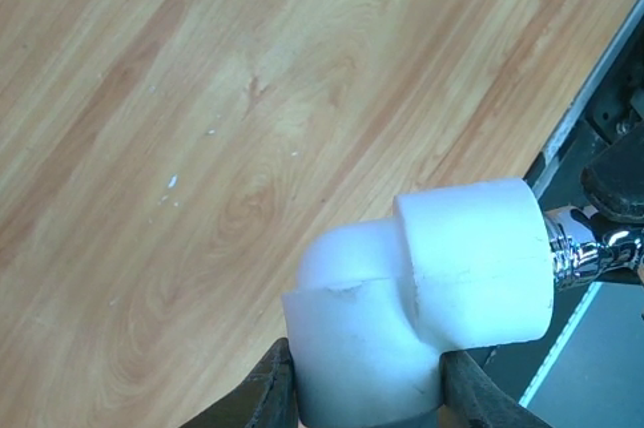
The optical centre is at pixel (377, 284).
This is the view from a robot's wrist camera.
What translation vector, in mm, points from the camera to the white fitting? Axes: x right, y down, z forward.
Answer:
(9, 0, 117)
